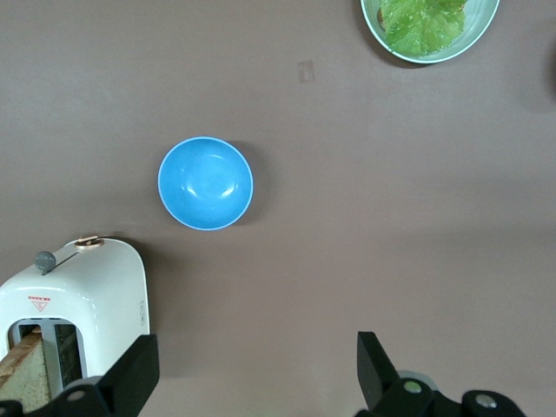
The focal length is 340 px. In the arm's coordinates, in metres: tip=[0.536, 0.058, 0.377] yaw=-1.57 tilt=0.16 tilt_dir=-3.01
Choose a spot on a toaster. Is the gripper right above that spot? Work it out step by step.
Toaster: pixel (82, 293)
Going straight down, the gripper lands at: (269, 192)
Gap right in the image ~ -0.227 m
Gap up in the image ~ -0.087 m
Image right, in the arm's axes = (cos(yaw), sin(yaw)) = (cos(-1.57), sin(-1.57)) = (0.001, -1.000)
Image up, in the arm's axes = (-sin(yaw), cos(yaw)) = (1.000, 0.001)
Move = gap right * image right + gap up * image up = -0.227 * (0.001, -1.000) + (-0.087) * (1.000, 0.001) = (-0.087, 0.227) m
Goal = tip + move = (0.536, 0.058) + (-0.087, 0.227) = (0.449, 0.285) m
Length of the move = sqrt((-0.087)**2 + 0.227**2) = 0.243 m
Lined up (within 0.02 m)? 0.243 >= 0.02, so no
